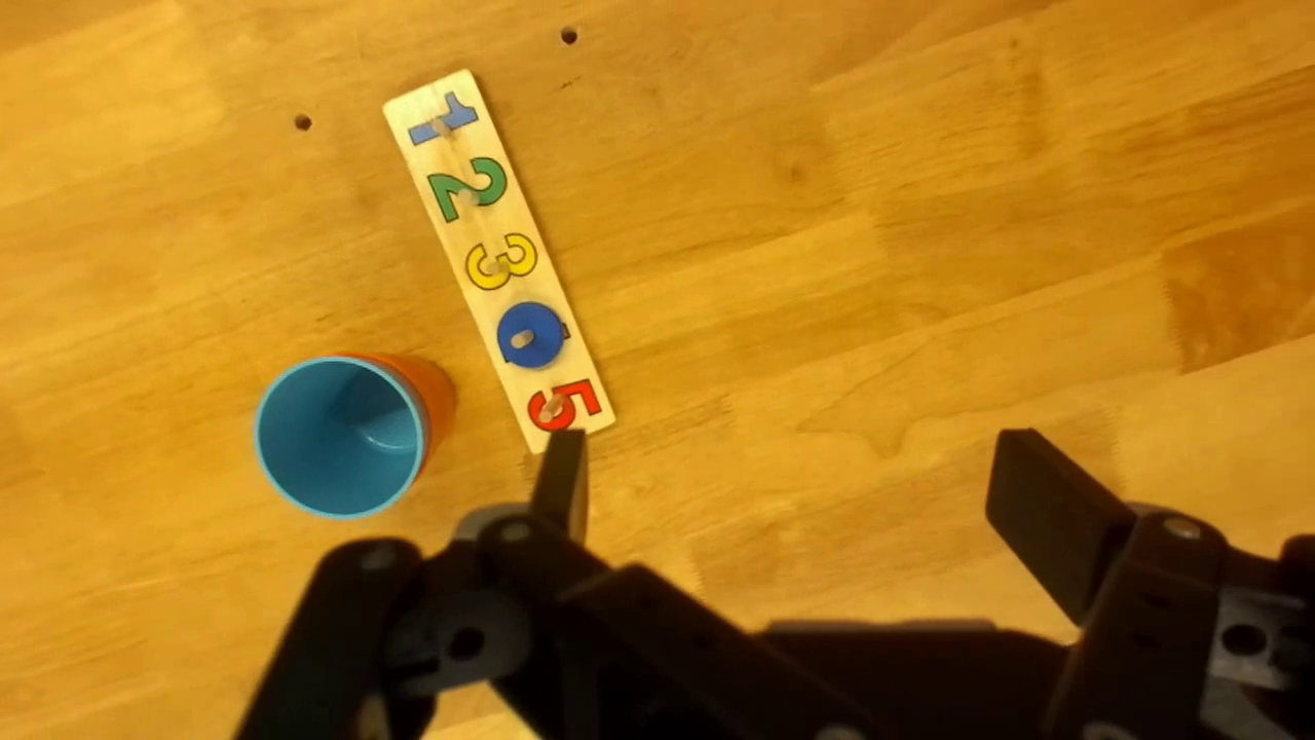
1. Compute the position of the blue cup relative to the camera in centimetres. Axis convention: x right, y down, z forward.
(-18.5, 2.5, 43.7)
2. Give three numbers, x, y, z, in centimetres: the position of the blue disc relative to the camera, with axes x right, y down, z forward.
(-7.7, -3.3, 43.9)
